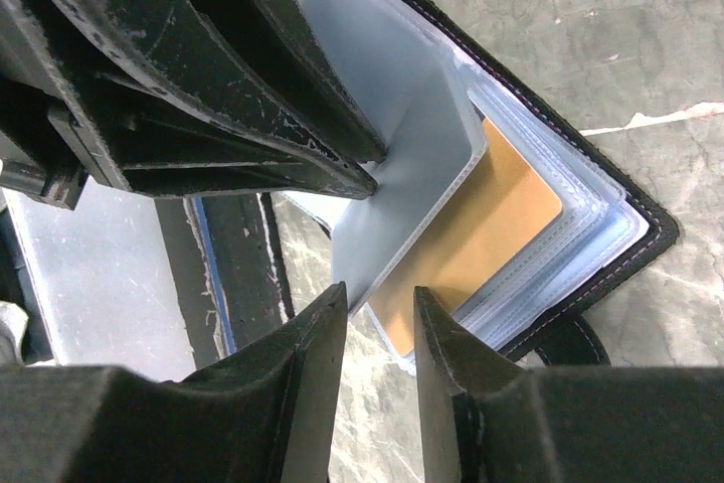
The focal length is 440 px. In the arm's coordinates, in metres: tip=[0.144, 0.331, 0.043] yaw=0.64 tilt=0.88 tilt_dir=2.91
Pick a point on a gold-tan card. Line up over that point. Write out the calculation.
Gold-tan card: pixel (480, 236)
Going straight down, the gripper lands at: (378, 294)
Gap right in the image ≈ 0.031 m
Gap up in the image ≈ 0.023 m
Image right, in the arm's axes = (cos(yaw), sin(yaw)) = (cos(0.64), sin(0.64)) = (0.802, 0.597)
Image up, in the arm's axes = (-sin(yaw), cos(yaw)) = (-0.597, 0.802)
Move = gap right × image right + gap up × image up = 0.031 × (0.802, 0.597) + 0.023 × (-0.597, 0.802) = (0.011, 0.037) m
Goal = tip + move = (0.144, 0.331) + (0.011, 0.037) = (0.155, 0.368) m
Distance to move = √(0.011² + 0.037²) = 0.039 m
Lined up already (within 0.02 m)? 0.039 ≥ 0.02, so no
